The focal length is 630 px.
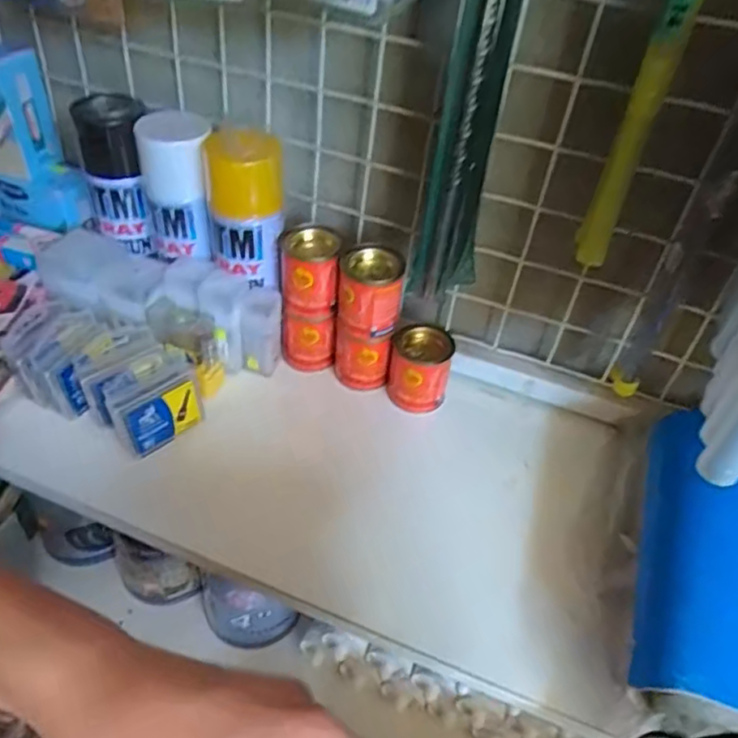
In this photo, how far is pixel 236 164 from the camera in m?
0.503

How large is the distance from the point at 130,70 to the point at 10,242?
20.9 centimetres

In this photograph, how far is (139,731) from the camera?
0.666ft

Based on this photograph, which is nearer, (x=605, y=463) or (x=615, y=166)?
(x=615, y=166)

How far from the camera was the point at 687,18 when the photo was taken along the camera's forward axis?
0.369 metres

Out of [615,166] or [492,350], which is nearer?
[615,166]

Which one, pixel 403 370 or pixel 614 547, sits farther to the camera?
pixel 403 370

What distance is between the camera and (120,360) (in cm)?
54.1

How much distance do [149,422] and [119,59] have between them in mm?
370

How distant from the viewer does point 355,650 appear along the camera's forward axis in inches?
25.74

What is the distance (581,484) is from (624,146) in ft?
0.960

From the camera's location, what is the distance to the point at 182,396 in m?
0.527

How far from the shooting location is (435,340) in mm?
570

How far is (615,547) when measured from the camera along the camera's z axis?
0.484 m

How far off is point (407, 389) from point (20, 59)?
0.459m

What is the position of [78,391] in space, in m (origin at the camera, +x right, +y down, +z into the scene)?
(-0.250, 0.019, 0.537)

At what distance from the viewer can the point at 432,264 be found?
0.515 metres

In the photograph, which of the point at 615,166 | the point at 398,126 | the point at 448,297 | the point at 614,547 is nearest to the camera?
the point at 615,166

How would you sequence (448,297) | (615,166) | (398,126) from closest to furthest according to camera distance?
(615,166), (398,126), (448,297)

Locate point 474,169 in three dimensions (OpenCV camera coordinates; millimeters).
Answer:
(83, -155, 488)

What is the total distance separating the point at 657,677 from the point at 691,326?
1.009 ft

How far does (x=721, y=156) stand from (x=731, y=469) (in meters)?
0.230

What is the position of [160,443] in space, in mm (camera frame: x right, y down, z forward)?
(-177, 63, 532)
